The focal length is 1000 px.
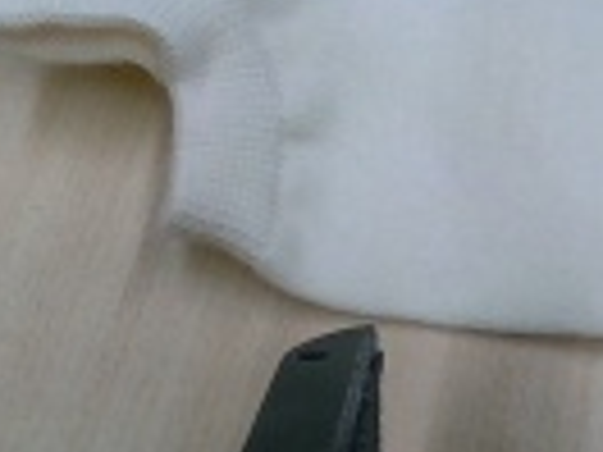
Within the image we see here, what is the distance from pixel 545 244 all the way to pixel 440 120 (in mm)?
25

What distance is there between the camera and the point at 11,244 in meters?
0.147

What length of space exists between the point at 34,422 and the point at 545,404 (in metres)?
0.070

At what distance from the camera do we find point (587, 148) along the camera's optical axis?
0.483 feet

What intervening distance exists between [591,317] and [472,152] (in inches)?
1.19

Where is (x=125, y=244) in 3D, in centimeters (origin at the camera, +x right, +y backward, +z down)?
(-2.4, -14.6, 0.3)

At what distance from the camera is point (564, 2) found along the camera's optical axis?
0.513ft

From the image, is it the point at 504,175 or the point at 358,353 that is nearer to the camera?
the point at 358,353

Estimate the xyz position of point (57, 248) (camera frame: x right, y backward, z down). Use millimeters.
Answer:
(-34, -146, 4)

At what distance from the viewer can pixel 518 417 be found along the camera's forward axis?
134mm

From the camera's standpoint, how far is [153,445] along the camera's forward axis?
13.5 cm

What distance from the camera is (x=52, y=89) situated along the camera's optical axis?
15.5 cm

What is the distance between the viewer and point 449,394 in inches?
5.33

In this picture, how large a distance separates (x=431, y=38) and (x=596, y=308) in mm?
49

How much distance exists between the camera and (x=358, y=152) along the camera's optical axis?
14.9 cm
